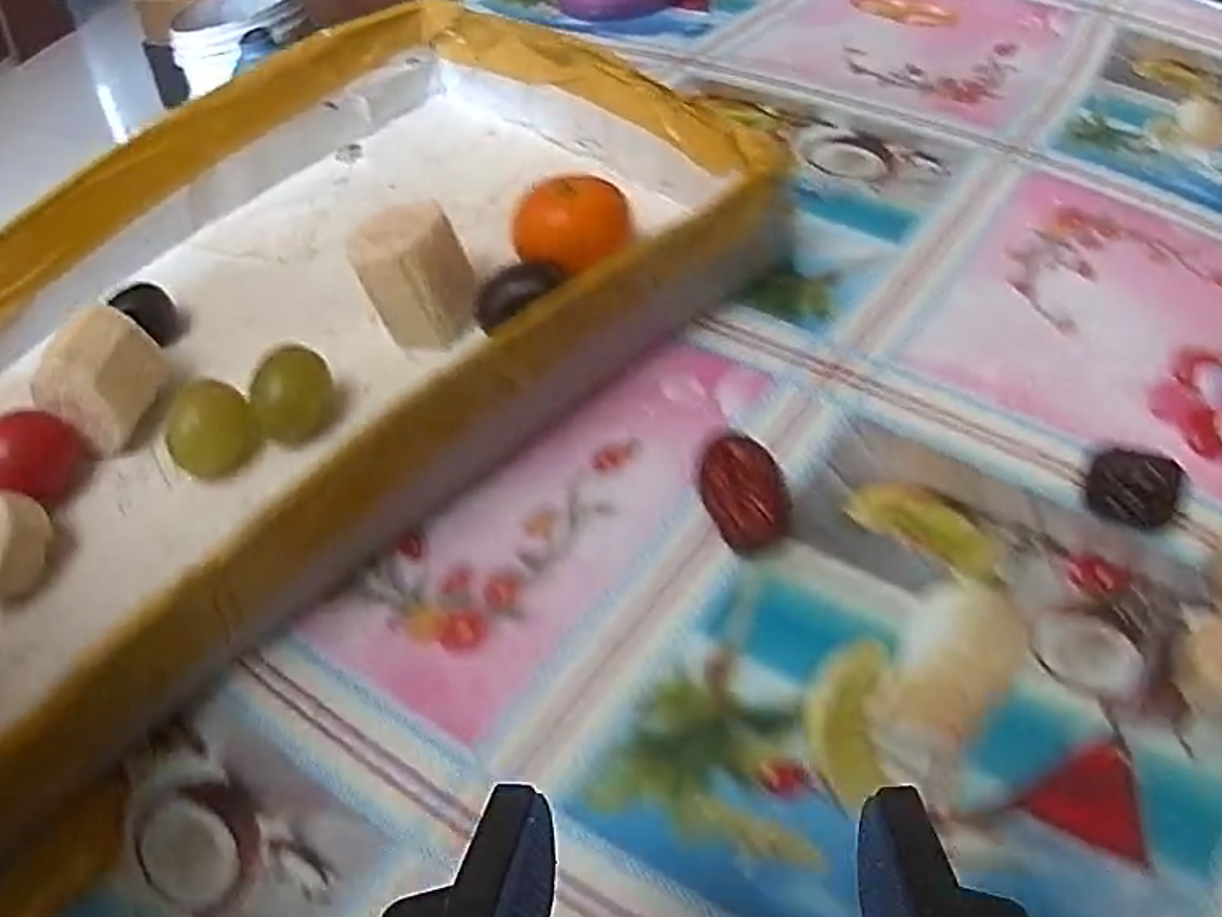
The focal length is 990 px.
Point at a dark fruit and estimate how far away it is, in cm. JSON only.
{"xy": [1134, 482], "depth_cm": 21.3}
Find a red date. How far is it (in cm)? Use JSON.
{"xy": [745, 490], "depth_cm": 21.8}
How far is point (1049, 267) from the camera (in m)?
0.288
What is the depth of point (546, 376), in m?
0.232
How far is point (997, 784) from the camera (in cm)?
18.8
